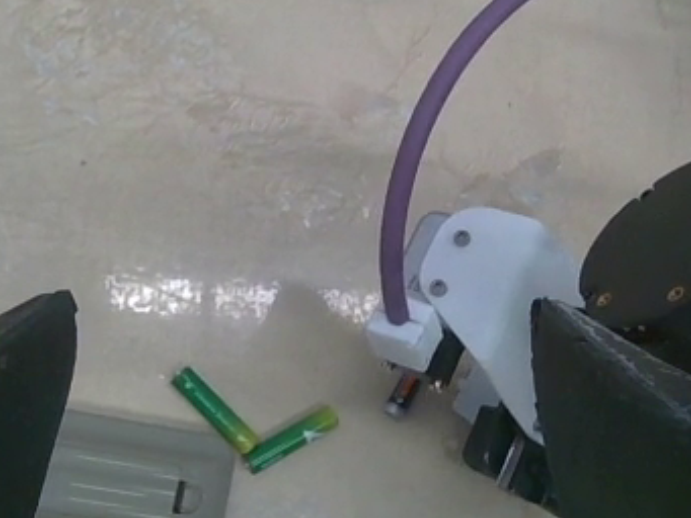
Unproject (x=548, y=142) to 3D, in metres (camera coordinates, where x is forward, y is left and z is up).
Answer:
(0.424, -0.110, 0.063)

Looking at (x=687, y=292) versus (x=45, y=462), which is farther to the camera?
(x=687, y=292)

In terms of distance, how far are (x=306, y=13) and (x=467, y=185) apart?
0.119m

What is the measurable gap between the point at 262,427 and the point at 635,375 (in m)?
0.259

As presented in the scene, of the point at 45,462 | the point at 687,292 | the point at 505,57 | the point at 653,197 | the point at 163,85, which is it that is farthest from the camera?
the point at 505,57

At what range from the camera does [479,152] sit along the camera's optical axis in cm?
40.8

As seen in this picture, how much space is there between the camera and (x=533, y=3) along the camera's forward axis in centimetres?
43.8

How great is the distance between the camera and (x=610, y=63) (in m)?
0.449

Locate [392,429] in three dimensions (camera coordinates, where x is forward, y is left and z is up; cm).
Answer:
(36.8, -2.1, -7.7)

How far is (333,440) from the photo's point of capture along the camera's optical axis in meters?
0.357

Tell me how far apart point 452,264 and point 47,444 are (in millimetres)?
157

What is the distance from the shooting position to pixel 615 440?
0.106 metres

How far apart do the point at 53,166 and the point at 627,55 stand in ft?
1.063

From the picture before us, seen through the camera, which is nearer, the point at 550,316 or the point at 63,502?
the point at 550,316

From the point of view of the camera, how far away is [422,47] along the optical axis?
1.340ft

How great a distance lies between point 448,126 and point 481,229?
0.492 ft

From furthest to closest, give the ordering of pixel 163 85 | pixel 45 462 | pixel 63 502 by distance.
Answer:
pixel 163 85 → pixel 63 502 → pixel 45 462

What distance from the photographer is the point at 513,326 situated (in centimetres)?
25.3

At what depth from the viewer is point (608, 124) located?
0.441 metres

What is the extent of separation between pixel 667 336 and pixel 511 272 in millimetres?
79

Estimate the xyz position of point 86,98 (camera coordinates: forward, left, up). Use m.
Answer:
(0.344, 0.115, 0.072)

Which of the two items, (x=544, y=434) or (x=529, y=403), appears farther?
(x=529, y=403)

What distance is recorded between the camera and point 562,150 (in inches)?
16.79
